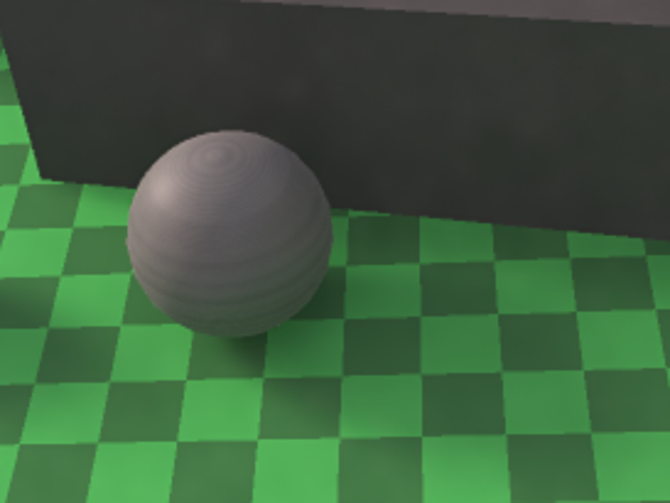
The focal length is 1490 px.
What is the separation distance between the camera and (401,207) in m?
0.448

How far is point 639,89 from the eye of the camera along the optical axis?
0.399 meters

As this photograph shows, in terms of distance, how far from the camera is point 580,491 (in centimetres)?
37.2

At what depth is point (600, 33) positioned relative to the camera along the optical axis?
1.276 feet

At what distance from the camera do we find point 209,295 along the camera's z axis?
15.18 inches

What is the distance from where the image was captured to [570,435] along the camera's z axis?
38.5 centimetres
